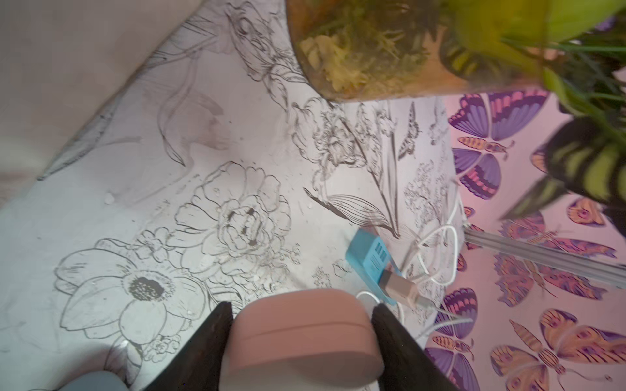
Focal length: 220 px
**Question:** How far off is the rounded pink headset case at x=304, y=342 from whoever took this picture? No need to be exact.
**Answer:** 7 cm.

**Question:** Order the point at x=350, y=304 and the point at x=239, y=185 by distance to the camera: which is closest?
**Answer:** The point at x=350, y=304.

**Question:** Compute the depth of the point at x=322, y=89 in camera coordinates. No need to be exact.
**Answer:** 23 cm.

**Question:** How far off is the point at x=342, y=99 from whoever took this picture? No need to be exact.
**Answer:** 24 cm.

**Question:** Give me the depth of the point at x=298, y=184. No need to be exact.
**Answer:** 24 cm.

